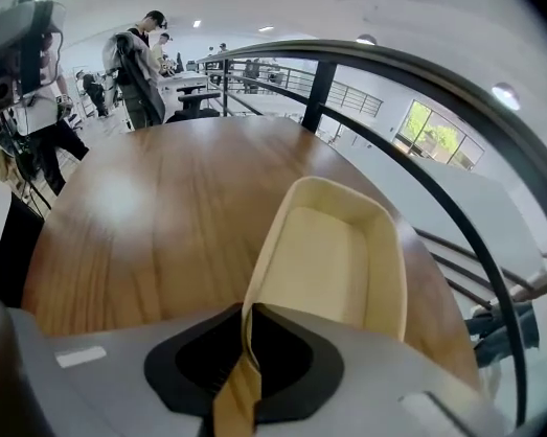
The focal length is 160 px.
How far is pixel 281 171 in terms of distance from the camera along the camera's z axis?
26.7 cm

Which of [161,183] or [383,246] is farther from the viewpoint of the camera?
[161,183]

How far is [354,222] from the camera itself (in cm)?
19.1

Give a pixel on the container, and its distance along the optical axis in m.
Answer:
[337,257], 0.164 m

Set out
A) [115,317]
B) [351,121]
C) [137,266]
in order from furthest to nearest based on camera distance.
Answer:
[351,121] > [137,266] > [115,317]

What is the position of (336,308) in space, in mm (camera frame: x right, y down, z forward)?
(64, 88, 140)

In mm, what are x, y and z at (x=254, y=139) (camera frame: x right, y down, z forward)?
(-39, -177, 335)

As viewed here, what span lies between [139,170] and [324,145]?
41.2 centimetres

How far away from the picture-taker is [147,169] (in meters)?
0.212

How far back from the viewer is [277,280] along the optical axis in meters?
0.140

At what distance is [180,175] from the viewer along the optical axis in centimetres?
21.7

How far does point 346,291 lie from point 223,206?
0.173 metres

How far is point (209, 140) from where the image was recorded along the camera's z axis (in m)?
0.303

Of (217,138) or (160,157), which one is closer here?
(160,157)

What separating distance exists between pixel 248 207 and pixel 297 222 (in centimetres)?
6.7

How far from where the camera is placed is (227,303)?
0.404 feet

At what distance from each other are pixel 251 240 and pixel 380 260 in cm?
14.8

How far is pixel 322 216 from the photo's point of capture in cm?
18.9
